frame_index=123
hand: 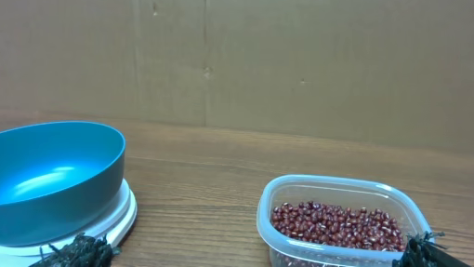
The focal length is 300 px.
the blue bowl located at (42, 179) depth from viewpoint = 15.0 in
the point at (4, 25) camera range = 25.8 in
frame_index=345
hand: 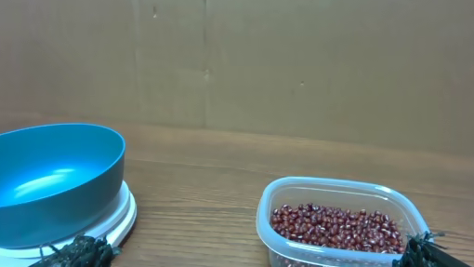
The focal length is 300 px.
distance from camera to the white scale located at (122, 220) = 13.6 in
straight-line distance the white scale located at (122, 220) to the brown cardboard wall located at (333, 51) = 17.7 in
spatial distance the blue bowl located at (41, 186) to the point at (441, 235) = 19.6 in
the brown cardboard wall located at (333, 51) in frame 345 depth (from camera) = 21.8 in
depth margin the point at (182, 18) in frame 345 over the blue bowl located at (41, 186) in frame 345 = 8.2 in
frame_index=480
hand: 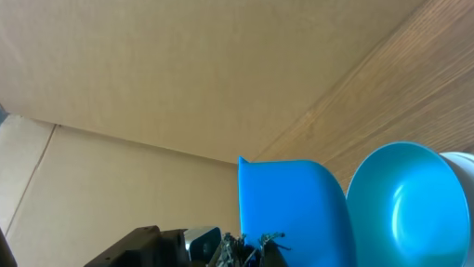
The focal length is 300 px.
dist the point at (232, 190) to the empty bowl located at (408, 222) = 30.0 in
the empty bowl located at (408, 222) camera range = 14.2 in
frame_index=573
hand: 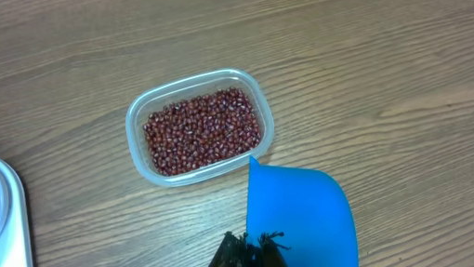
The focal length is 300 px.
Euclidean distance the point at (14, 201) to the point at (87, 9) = 11.5 in
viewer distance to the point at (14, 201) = 14.4 in
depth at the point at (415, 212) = 15.0 in
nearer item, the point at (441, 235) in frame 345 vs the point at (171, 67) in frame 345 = The point at (441, 235) in frame 345
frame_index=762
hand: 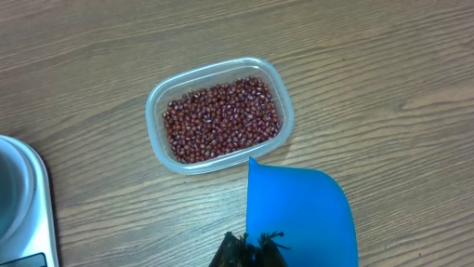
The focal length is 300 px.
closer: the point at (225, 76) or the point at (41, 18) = The point at (225, 76)
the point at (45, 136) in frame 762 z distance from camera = 16.5 in
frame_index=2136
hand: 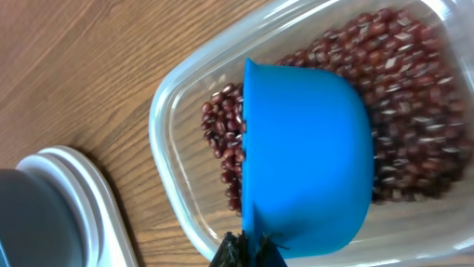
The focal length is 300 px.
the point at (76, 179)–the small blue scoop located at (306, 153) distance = 10.5 in
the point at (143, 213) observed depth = 11.9 in
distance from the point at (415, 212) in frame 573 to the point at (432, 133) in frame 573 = 4.7 in
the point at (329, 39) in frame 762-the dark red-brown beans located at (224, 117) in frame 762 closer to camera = The dark red-brown beans located at (224, 117) in frame 762
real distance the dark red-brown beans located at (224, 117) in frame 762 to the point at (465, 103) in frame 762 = 13.5 in
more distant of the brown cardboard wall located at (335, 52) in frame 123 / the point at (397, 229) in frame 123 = The brown cardboard wall located at (335, 52) in frame 123
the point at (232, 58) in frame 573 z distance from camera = 17.8 in
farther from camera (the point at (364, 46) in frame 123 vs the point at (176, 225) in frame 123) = The point at (364, 46) in frame 123
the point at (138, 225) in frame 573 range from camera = 14.9 in
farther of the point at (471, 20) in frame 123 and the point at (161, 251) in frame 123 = The point at (471, 20) in frame 123
